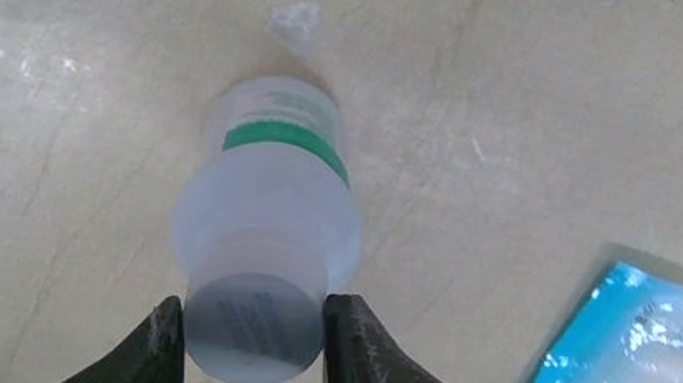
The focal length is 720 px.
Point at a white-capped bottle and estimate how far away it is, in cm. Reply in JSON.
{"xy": [263, 214], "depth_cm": 14.9}
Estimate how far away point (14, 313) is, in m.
0.26
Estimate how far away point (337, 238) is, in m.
0.16
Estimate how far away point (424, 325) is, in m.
0.27
